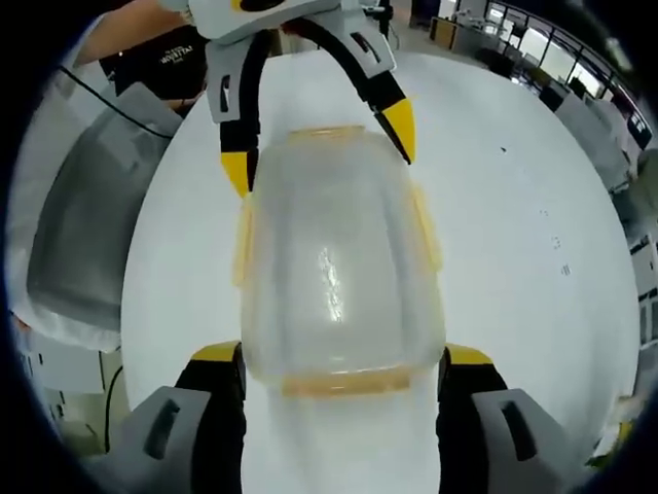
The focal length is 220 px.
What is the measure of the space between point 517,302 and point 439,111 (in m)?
0.308

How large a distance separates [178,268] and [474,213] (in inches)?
13.01

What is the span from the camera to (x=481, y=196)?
213mm

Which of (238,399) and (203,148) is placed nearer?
(238,399)

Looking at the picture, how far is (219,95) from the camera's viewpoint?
100mm

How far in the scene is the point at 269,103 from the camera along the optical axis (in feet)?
0.985

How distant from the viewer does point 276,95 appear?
31.2 cm

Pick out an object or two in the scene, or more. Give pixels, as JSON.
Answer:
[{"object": "grey chair", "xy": [93, 216]}]

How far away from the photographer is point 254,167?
0.457ft

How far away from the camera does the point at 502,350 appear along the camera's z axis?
149 millimetres

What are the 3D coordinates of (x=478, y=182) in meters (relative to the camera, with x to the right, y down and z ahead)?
(0.175, -0.085, 0.221)

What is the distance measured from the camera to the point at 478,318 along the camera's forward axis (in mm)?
163

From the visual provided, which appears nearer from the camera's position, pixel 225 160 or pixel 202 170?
pixel 225 160

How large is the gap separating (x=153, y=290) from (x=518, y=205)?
0.463 metres

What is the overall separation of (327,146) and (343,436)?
9.87 inches

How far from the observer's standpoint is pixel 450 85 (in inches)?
13.10

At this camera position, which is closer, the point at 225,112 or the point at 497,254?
the point at 225,112

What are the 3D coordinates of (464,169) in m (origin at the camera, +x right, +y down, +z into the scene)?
(0.160, -0.103, 0.228)
